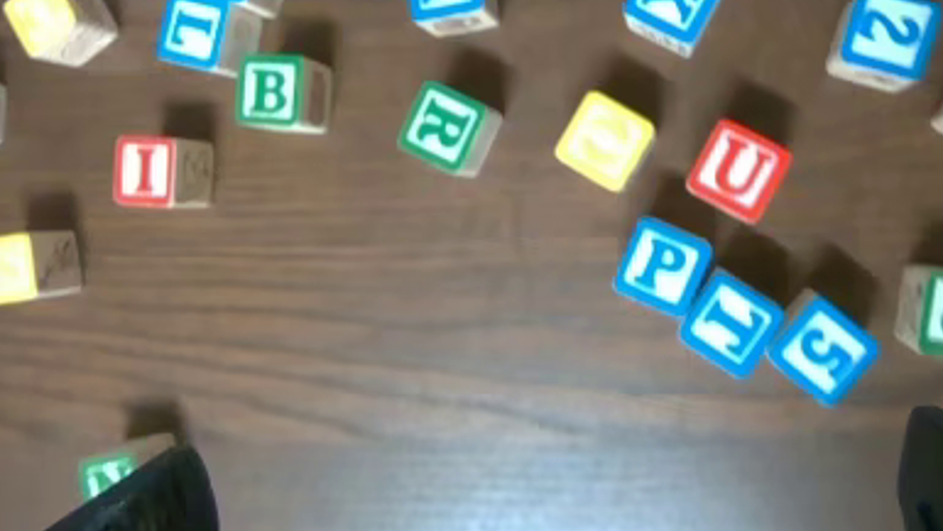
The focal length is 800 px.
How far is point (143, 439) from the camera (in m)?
0.379
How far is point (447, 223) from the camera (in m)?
0.355
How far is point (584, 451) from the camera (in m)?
0.343
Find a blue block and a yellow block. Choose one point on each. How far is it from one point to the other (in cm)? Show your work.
Blue block: at (667, 258), depth ~ 30.6 cm
Yellow block: at (3, 255), depth ~ 36.5 cm
Difference in the image plane ~ 29.6 cm
Depth difference = 36.5 - 30.6 = 5.9 cm
Distance = sqrt(difference in the image plane**2 + depth difference**2) = sqrt(29.6**2 + 5.9**2) = 30.2 cm
